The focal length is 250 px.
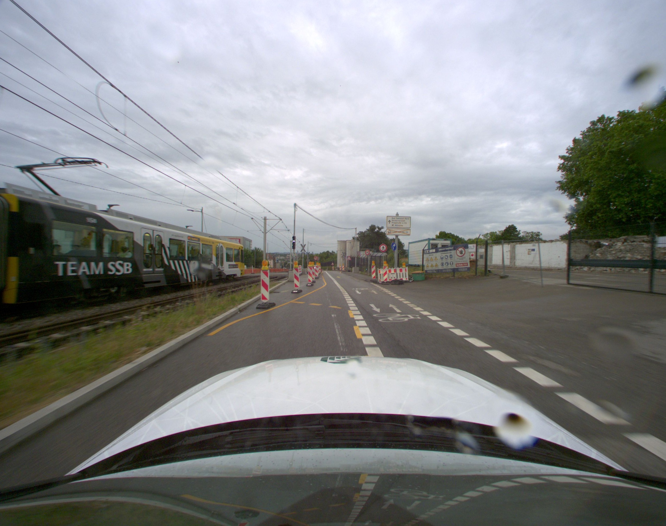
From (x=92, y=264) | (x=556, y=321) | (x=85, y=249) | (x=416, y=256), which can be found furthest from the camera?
(x=416, y=256)

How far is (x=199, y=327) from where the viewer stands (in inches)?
214

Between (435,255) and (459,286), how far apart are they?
5.22 m

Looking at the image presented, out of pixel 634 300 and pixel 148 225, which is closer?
pixel 634 300

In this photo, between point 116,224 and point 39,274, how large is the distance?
3.35 meters

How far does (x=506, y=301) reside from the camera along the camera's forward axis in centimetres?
841

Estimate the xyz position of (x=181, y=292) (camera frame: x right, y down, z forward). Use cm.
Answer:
(-900, 176, 1431)

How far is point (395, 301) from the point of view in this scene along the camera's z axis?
948 cm

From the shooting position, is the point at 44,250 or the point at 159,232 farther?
the point at 159,232

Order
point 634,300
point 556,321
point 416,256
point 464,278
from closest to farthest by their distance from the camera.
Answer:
point 556,321 → point 634,300 → point 464,278 → point 416,256

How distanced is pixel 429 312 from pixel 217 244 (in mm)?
17027

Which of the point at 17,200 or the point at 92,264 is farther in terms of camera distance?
the point at 92,264

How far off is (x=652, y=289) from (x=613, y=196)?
1439 inches

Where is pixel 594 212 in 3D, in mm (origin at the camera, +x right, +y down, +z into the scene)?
(42179, -8033, 40851)

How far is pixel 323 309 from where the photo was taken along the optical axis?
26.6 ft

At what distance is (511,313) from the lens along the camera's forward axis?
6.91 metres

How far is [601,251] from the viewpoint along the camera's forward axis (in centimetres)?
1978

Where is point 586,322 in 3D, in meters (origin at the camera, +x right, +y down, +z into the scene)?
(5.67, 1.37, 5.66)

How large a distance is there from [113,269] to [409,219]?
17.4 meters

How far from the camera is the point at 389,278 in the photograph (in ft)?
59.8

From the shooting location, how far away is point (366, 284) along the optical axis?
17.2 meters

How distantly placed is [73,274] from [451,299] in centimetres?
1340

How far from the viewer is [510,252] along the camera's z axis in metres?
27.5
